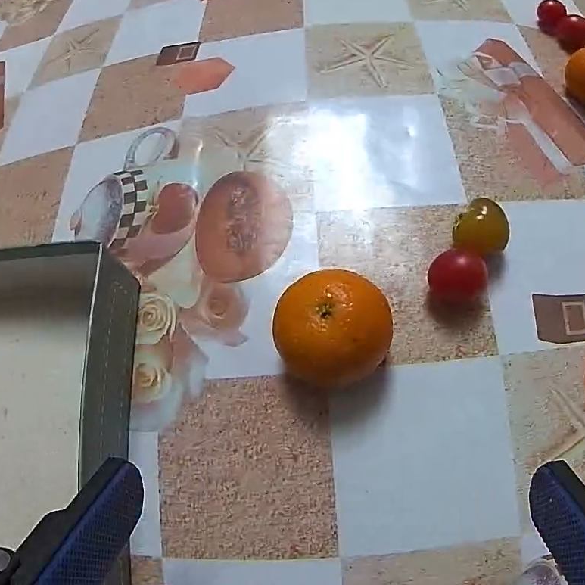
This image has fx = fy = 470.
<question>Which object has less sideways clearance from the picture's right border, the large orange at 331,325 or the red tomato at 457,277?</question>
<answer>the red tomato</answer>
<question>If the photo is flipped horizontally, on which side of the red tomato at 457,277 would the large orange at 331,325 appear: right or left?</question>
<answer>right</answer>
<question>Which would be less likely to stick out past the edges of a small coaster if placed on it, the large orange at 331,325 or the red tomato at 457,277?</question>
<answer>the red tomato</answer>
